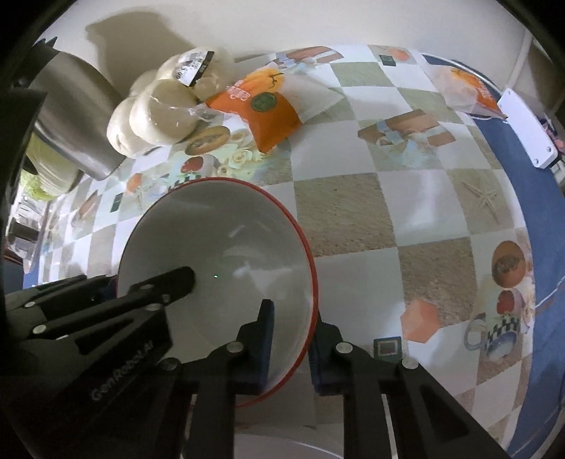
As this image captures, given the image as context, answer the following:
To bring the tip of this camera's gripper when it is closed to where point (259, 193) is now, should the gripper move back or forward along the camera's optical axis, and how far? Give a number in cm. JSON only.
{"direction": "back", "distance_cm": 3.1}

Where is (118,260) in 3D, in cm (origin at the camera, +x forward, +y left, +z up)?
(17.5, 17.4, -1.2)

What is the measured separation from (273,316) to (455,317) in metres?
0.127

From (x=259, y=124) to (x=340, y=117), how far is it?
7.9 centimetres

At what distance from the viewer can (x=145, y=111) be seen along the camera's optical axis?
0.476 ft

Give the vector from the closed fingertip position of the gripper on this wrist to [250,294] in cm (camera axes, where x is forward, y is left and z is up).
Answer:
(0.8, 2.4, 0.7)

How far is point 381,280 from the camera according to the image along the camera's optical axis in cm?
13.1

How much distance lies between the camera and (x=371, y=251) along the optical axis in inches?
5.39

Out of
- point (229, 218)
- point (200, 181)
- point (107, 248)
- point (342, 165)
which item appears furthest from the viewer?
point (107, 248)

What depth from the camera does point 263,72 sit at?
147 mm

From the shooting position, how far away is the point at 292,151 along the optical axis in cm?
16.9

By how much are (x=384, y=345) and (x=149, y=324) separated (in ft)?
0.431

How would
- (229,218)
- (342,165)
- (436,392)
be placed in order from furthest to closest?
(342,165), (229,218), (436,392)

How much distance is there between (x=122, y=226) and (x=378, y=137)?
27.0 cm

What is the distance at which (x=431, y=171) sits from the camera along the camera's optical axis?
5.56 inches

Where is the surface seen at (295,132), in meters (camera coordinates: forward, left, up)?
(0.173, -0.008, 0.103)

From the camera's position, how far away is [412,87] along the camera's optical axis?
169mm

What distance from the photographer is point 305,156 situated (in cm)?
16.5

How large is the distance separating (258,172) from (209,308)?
4.42 inches

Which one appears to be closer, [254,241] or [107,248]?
[254,241]

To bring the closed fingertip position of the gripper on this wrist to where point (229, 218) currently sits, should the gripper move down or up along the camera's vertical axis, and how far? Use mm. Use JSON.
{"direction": "up", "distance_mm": 55}

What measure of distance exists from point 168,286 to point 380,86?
0.274 metres

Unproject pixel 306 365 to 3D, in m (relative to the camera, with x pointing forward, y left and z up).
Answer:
(0.128, -0.013, -0.077)

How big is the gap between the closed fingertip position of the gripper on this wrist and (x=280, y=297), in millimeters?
8

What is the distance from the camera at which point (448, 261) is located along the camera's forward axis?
123 millimetres

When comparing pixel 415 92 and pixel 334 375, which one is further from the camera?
pixel 415 92

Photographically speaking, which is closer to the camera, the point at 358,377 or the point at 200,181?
the point at 358,377
